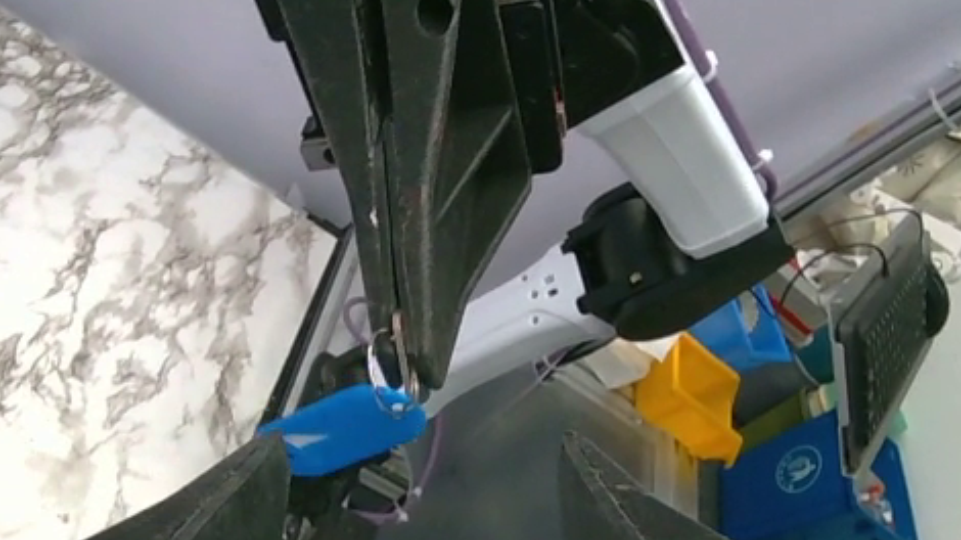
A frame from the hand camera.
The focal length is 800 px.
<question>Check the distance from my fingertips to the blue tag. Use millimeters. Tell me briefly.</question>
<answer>approx 36 millimeters</answer>
